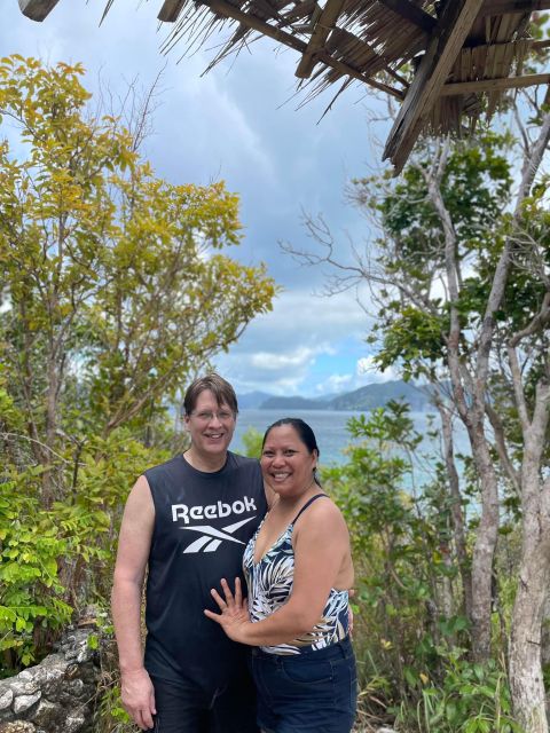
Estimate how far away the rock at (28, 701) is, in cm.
285.4
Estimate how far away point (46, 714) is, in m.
2.949
